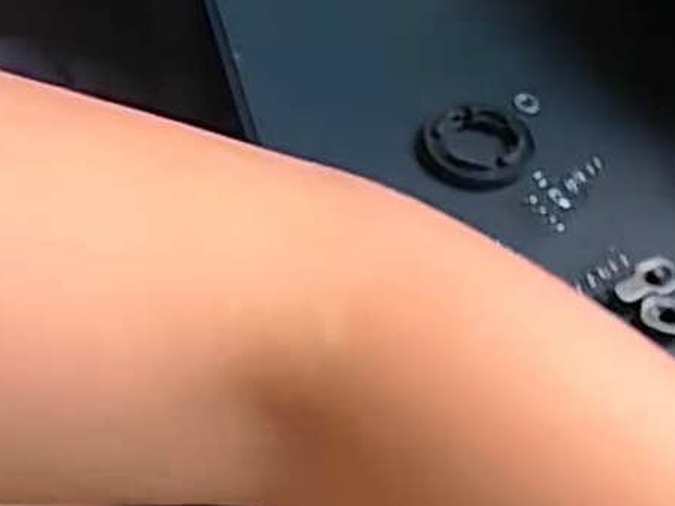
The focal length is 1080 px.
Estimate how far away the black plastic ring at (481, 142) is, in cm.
46.4
